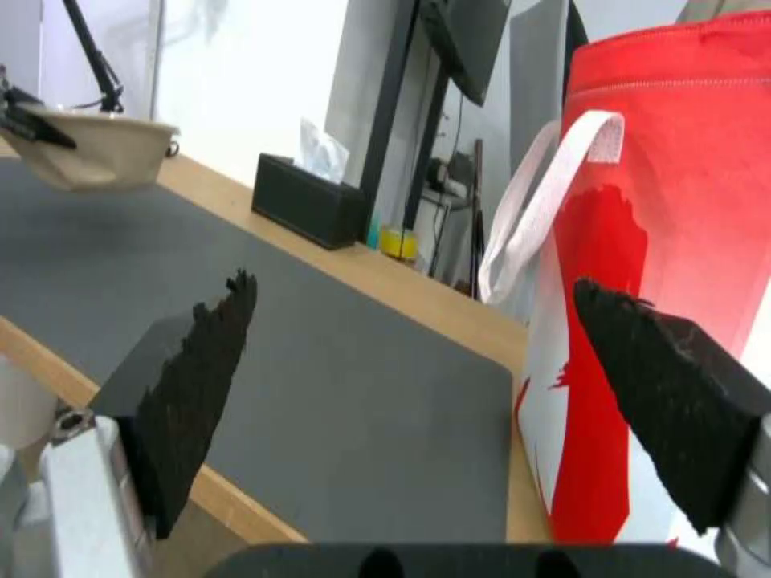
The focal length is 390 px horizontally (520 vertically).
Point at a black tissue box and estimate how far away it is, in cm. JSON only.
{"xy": [320, 209], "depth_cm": 84.3}
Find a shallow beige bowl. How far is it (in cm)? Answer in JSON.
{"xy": [119, 153], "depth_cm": 54.2}
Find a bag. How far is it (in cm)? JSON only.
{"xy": [662, 217], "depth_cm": 22.7}
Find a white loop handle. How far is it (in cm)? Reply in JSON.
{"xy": [595, 135], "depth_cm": 26.2}
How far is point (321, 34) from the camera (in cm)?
89.9
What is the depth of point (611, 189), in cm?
25.7
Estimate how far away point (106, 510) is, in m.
0.059
